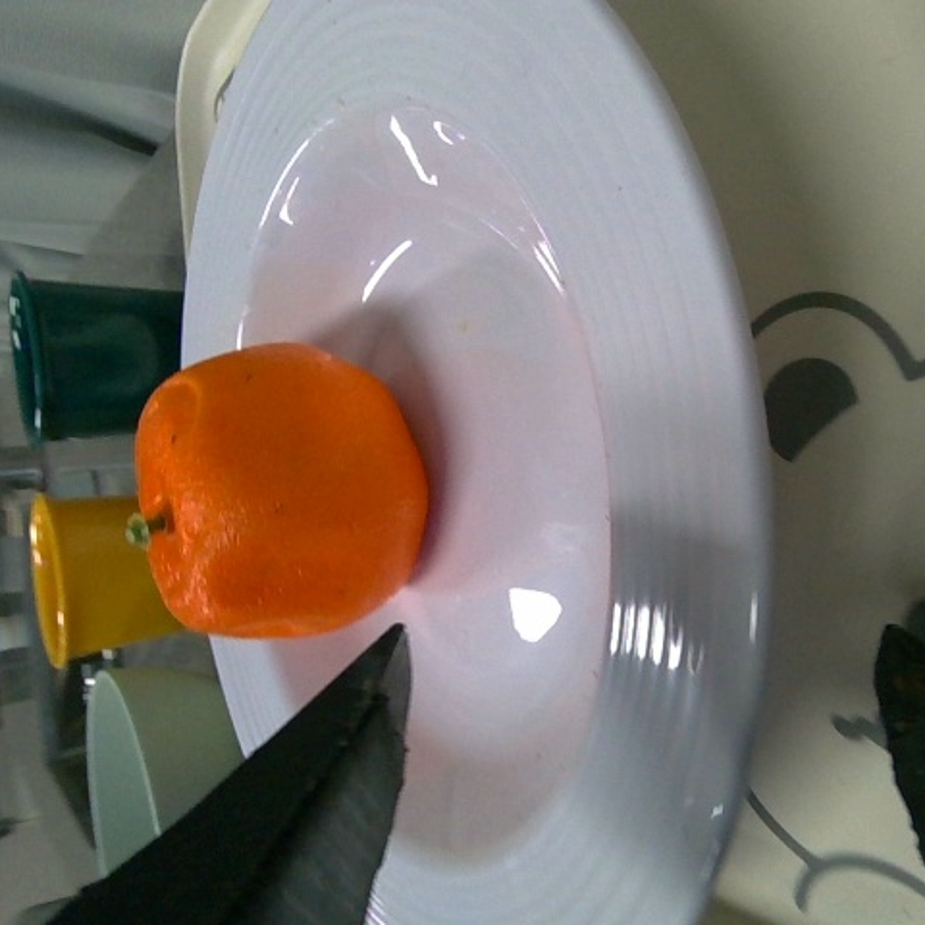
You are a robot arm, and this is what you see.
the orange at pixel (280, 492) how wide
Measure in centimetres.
about 6.4 cm

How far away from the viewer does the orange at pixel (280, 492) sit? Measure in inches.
about 6.3 in

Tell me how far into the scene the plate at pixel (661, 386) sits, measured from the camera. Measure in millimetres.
about 101 mm

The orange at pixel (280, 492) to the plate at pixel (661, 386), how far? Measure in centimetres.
about 9.5 cm

